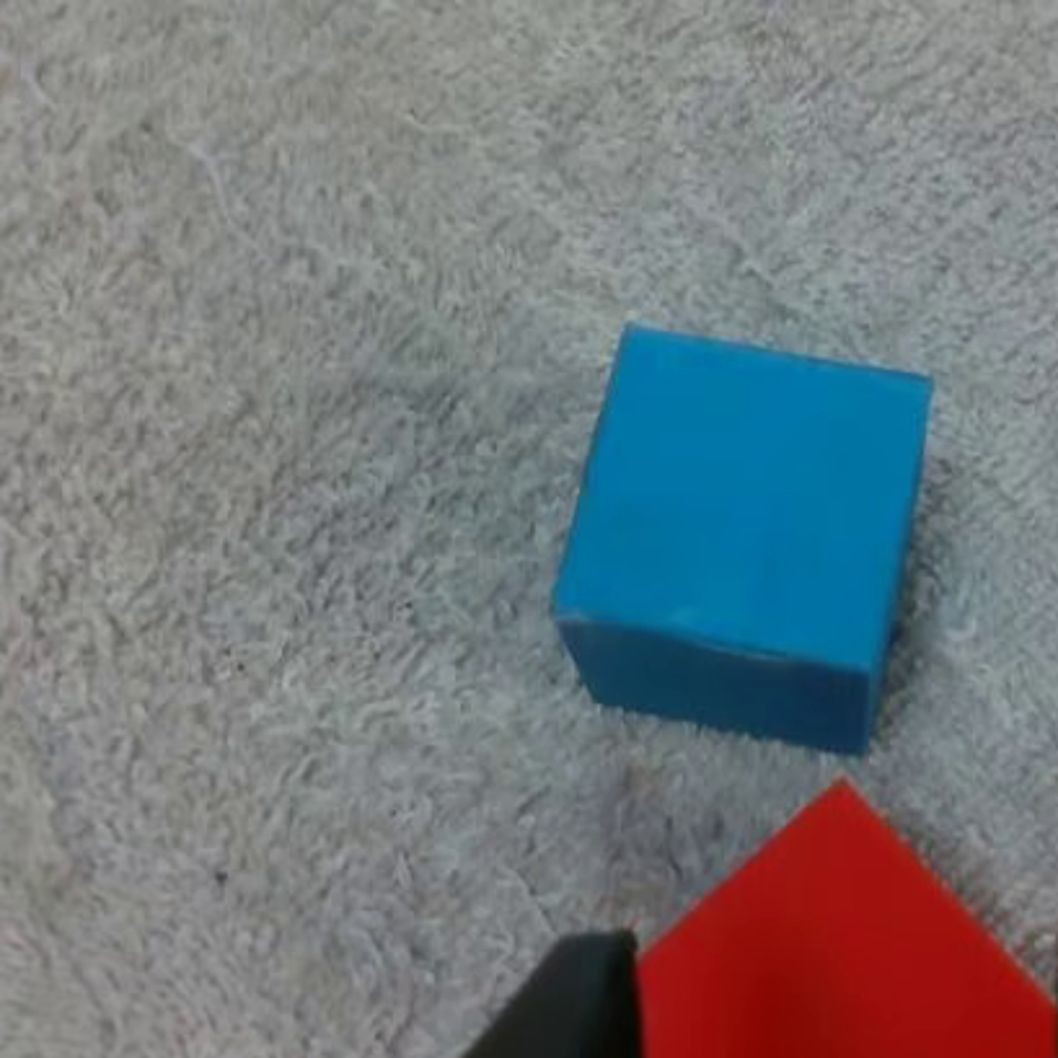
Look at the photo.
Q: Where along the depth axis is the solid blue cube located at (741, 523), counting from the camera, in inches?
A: Approximately 7.1 in.
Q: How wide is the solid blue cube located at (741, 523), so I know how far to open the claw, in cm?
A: 3.8 cm
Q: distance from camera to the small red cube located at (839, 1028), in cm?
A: 17.0 cm from the camera.
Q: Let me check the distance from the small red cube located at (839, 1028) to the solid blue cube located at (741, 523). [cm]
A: Approximately 5.7 cm.
